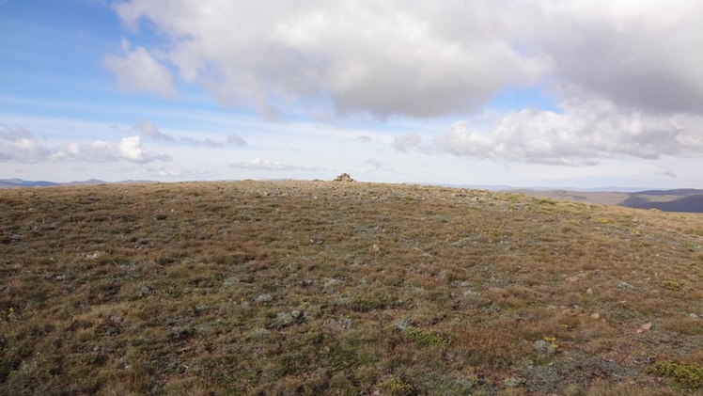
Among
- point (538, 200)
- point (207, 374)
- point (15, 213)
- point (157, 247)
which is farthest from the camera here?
point (538, 200)

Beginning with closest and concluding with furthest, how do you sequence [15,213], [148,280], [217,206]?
1. [148,280]
2. [15,213]
3. [217,206]

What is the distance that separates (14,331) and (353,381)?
1053 cm

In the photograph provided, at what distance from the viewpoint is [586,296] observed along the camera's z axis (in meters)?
16.8

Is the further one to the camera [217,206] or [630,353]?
[217,206]

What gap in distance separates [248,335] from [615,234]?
30.4 m

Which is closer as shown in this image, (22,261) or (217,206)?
(22,261)

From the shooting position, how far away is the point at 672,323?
46.4ft

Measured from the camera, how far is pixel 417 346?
476 inches

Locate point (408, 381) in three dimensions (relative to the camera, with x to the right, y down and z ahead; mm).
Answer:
(1553, 5005, 10391)

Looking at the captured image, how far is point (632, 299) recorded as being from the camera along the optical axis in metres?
16.5

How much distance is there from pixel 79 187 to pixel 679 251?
55746mm

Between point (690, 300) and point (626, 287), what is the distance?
7.65 ft

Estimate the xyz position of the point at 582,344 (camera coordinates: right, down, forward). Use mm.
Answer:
(7623, 4844, 12570)

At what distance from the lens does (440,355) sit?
11.6 meters

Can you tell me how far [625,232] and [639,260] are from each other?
33.3 feet

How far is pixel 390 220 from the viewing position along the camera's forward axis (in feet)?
103

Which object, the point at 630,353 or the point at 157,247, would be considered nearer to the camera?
the point at 630,353

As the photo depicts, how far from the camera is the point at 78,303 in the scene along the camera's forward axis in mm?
14047

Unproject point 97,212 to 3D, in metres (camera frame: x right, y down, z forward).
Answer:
(-18.53, 1.03, 27.73)

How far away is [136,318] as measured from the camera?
1305 centimetres

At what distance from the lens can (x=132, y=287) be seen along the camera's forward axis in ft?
51.1

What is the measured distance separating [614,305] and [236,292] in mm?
15819
